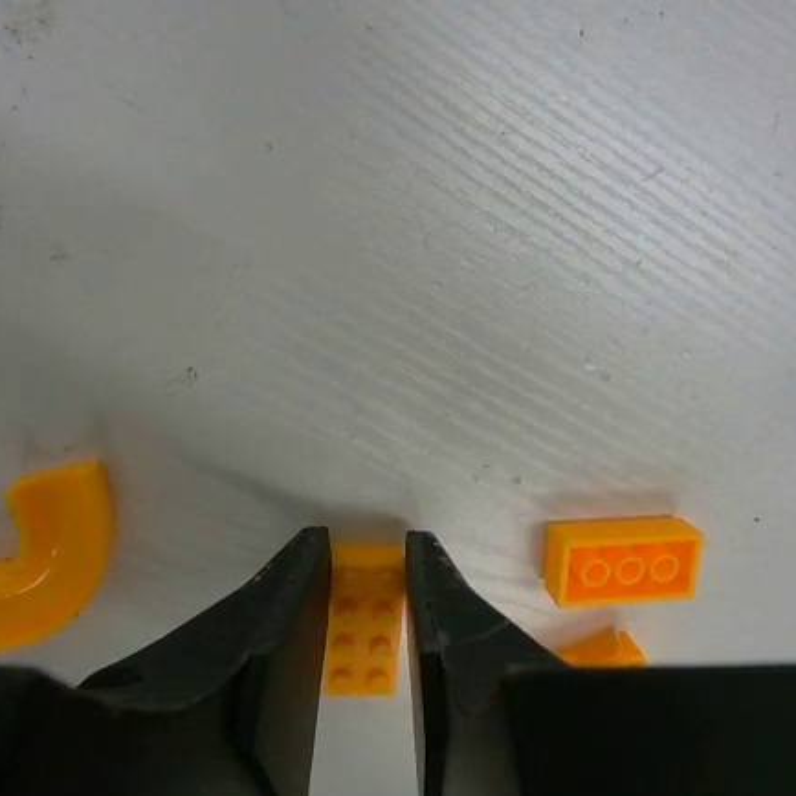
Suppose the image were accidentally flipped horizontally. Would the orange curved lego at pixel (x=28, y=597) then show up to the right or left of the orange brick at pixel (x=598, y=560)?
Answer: right
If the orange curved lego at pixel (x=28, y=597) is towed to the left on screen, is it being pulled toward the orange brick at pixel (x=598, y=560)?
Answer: no
